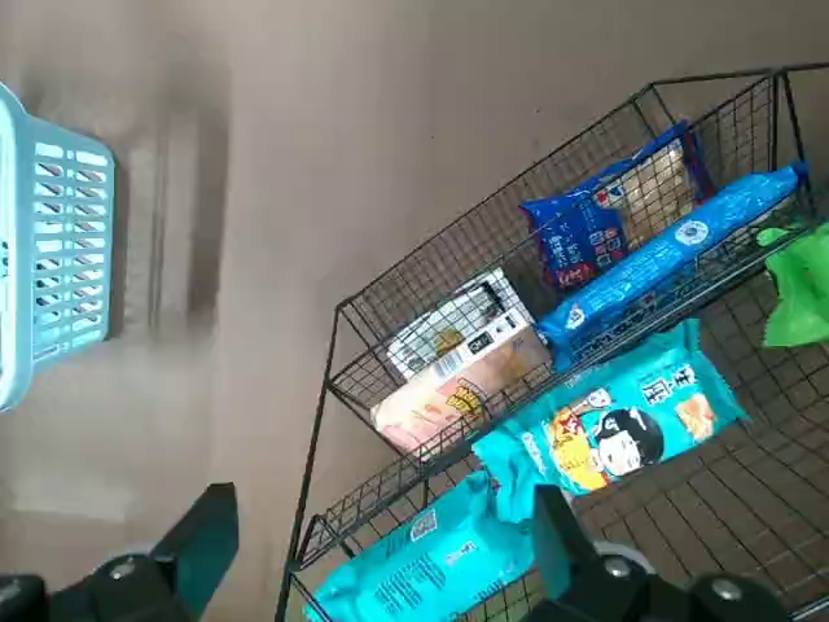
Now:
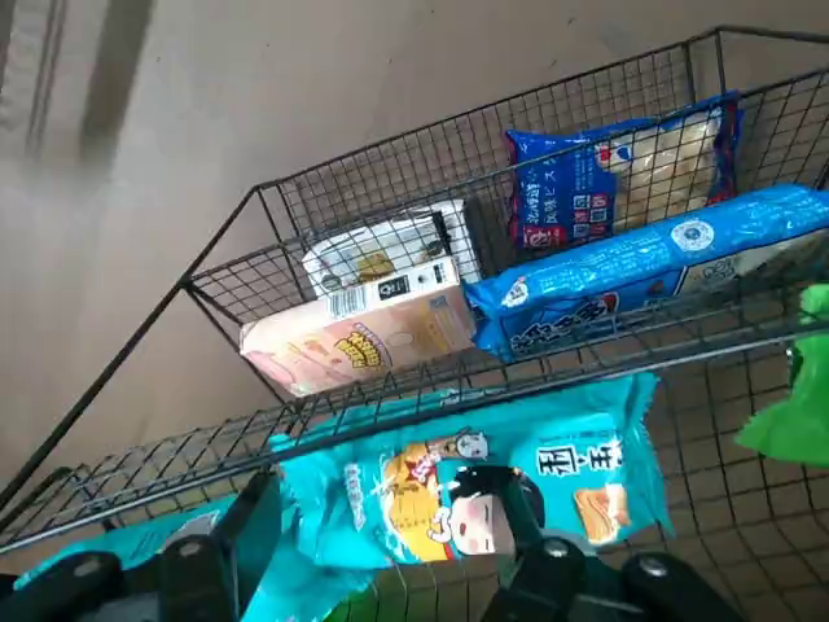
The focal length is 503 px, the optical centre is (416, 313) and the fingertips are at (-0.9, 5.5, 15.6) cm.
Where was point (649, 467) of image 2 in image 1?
[716, 379]
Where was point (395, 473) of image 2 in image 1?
[554, 432]
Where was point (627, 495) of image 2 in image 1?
[708, 400]
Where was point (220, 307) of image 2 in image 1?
[353, 399]
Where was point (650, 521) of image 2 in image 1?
[732, 418]
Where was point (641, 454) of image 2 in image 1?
[707, 371]
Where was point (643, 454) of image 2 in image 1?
[708, 370]
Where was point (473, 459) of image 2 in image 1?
[602, 407]
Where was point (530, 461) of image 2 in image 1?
[639, 399]
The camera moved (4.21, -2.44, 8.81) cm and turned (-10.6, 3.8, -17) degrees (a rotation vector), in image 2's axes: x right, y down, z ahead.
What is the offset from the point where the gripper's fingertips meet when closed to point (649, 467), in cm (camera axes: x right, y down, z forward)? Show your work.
Match in image 1: (716, 379)
Lens distortion: small
Corrected for the turn = (716, 379) rotated by (10.6, -3.8, 17) degrees = (650, 362)
Shift in y = 362 - 467 = -105 px
Pixels from centre = 362 - 313 = 49 px
Depth = (focal length * move down - pixels from centre * move ahead) / shift = (503 * (-2.44) - 49 * 8.81) / (-105) = (-1227.32 - 431.69) / (-105) = -1659.01 / (-105) = 15.8 cm
Right of the camera = (x - centre x) * depth / focal length = (649 - 416) * 15.8 / 503 = 7.3 cm
Down from the camera = (y - centre y) * depth / focal length = (467 - 313) * 15.8 / 503 = 4.8 cm
From the fingertips = (right, down, depth) - fingertips = (7.3, 4.8, 15.8) - (-0.9, 5.5, 15.6) = (8.2, -0.7, 0.2) cm
Would the fingertips close on that exact spot? no
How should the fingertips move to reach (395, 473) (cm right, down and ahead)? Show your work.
Match in image 1: (554, 432)
Lens distortion: small
Corrected for the turn = (554, 432) rotated by (10.6, -3.8, 17) degrees = (490, 366)
Shift in y = 366 - 473 = -107 px
Pixels from centre = 366 - 313 = 53 px
Depth = (focal length * move down - pixels from centre * move ahead) / shift = (503 * (-2.44) - 53 * 8.81) / (-107) = (-1227.32 - 466.93) / (-107) = -1694.25 / (-107) = 15.8 cm
Right of the camera = (x - centre x) * depth / focal length = (395 - 416) * 15.8 / 503 = -0.7 cm
Down from the camera = (y - centre y) * depth / focal length = (473 - 313) * 15.8 / 503 = 5.0 cm
From the fingertips = (right, down, depth) - fingertips = (-0.7, 5.0, 15.8) - (-0.9, 5.5, 15.6) = (0.2, -0.5, 0.2) cm
Would the fingertips close on that exact spot? yes
